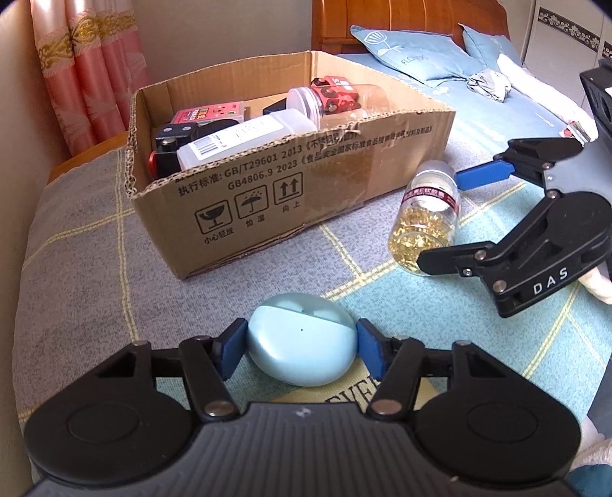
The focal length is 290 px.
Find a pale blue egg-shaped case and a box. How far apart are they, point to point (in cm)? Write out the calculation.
Pale blue egg-shaped case: pixel (300, 337), depth ≈ 13.0 cm
Box: pixel (205, 216), depth ≈ 15.2 cm
Offset across the image ≈ 8.0 cm
Depth offset = 15.2 - 13.0 = 2.2 cm
Straight-line distance = sqrt(offset across the image^2 + depth offset^2) = sqrt(8.0^2 + 2.2^2) = 8.3 cm
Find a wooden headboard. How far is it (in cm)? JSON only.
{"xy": [334, 18], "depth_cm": 83.4}
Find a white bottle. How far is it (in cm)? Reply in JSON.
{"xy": [258, 132], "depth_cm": 15.5}
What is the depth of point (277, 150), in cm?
14.4
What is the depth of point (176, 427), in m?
0.050
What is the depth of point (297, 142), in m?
0.148
